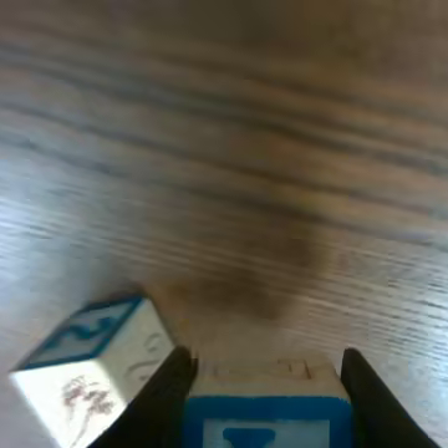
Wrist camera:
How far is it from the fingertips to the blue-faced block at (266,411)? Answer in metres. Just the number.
0.026
